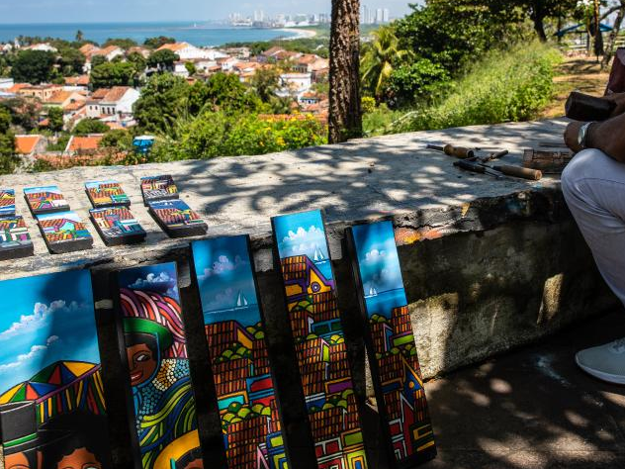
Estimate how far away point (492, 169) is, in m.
2.809
